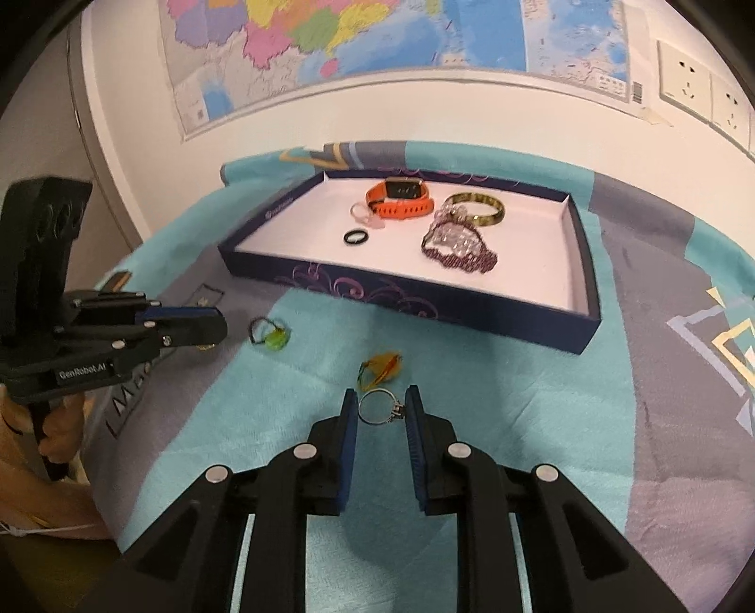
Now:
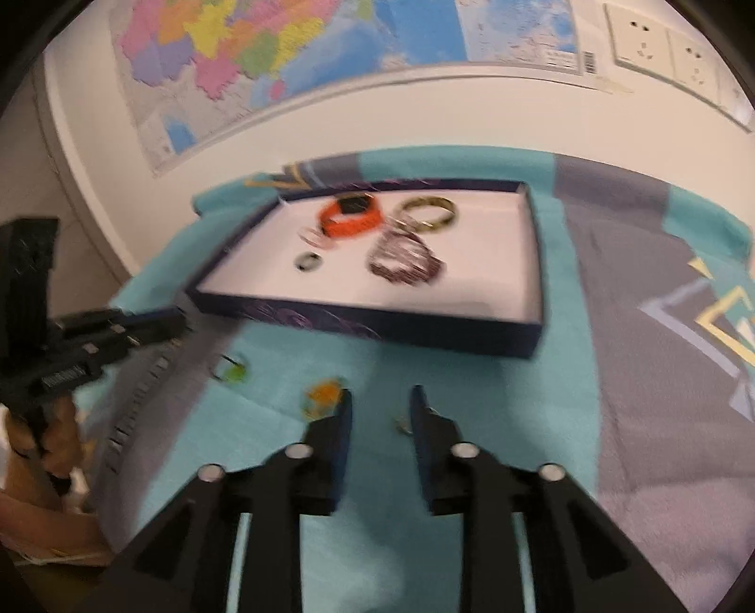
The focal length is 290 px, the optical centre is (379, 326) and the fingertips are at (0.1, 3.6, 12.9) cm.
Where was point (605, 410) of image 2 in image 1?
[639, 405]
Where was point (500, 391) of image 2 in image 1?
[549, 377]
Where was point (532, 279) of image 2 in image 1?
[580, 280]
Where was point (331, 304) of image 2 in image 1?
[388, 274]
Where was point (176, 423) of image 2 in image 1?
[198, 386]
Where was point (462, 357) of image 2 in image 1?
[515, 342]
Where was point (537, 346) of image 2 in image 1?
[586, 339]
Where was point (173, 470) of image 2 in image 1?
[190, 439]
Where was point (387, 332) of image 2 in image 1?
[445, 311]
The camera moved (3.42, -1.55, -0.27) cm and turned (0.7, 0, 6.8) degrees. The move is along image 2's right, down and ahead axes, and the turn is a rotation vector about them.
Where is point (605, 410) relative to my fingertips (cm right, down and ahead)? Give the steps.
Match in image 1: (639, 405)
Lens distortion: too large to triangulate
Depth ≈ 11.5 cm
Right of the camera ≈ 12.1 cm
Down from the camera ≈ 4.5 cm
Offset = (right, down, depth) - fingertips = (12.1, 4.5, 11.5) - (0.1, 3.6, 12.9) = (12.0, 0.9, -1.4) cm
Between the fingers? no
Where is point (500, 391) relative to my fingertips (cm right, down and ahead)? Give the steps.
Match in image 1: (549, 377)
Lens distortion: too large to triangulate
Depth ≈ 14.1 cm
Right of the camera ≈ 6.4 cm
Down from the camera ≈ 3.5 cm
Offset = (right, down, depth) - fingertips = (6.4, 3.5, 14.1) - (0.1, 3.6, 12.9) = (6.3, -0.1, 1.2) cm
Between the fingers? no
